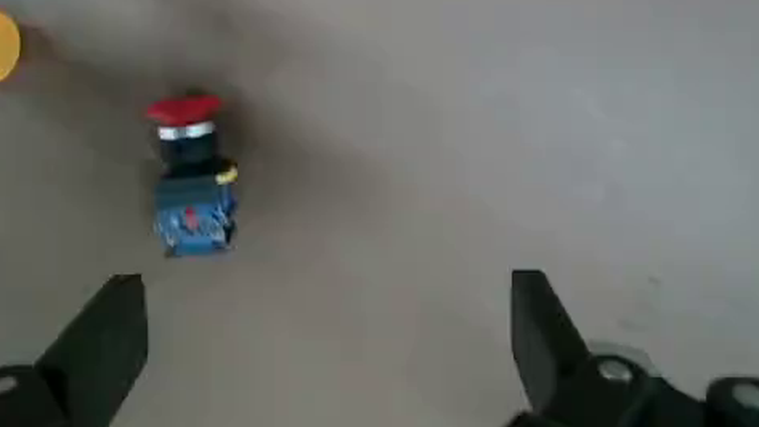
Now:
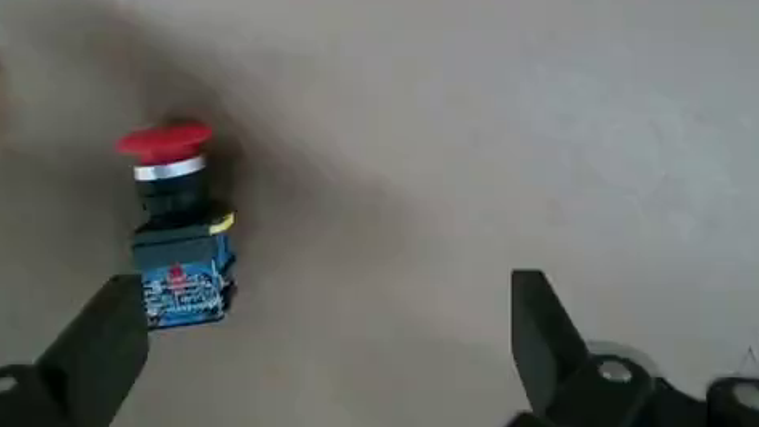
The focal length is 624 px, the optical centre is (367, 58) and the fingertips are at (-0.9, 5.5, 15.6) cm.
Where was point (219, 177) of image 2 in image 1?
[226, 132]
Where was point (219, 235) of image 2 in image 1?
[224, 185]
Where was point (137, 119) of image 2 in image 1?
[160, 89]
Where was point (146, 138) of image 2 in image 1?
[168, 107]
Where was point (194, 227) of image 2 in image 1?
[205, 176]
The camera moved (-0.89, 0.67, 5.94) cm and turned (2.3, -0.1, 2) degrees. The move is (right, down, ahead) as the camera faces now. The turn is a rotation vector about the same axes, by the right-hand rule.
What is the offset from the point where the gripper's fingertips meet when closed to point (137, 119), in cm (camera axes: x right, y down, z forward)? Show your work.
Match in image 1: (160, 89)
Lens distortion: small
With the camera's turn undone = (160, 89) rotated by (-2.3, 0.1, -2) degrees = (162, 121)
Disparity in x = 162 - 137 = 25 px
Pixels from centre = 162 - 367 = -205 px
Depth = (focal length · move right - pixels from centre · move ahead) / disparity = (624 · (-0.89) - (-205) · 5.94) / 25 = (-555.36 - (-1217.7)) / 25 = 662.34 / 25 = 26.5 cm
Right of the camera = (x - centre x) · depth / focal length = (137 - 367) · 26.5 / 624 = -9.8 cm
Down from the camera = (y - centre y) · depth / focal length = (119 - 58) · 26.5 / 624 = 2.6 cm
From the fingertips = (right, down, depth) - fingertips = (-9.8, 2.6, 26.5) - (-0.9, 5.5, 15.6) = (-8.9, -2.9, 10.9) cm
Between the fingers? no
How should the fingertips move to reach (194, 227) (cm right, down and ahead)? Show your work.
Match in image 1: (205, 176)
Lens distortion: small, but the point shifts too little to triangulate reliably
Depth by eye ≈ 24.6 cm
Right of the camera = (x - centre x) · depth / focal length = (194 - 367) · 24.6 / 624 = -6.8 cm
Down from the camera = (y - centre y) · depth / focal length = (227 - 58) · 24.6 / 624 = 6.7 cm
From the fingertips = (right, down, depth) - fingertips = (-6.8, 6.7, 24.6) - (-0.9, 5.5, 15.6) = (-5.9, 1.2, 9.0) cm
Between the fingers? no
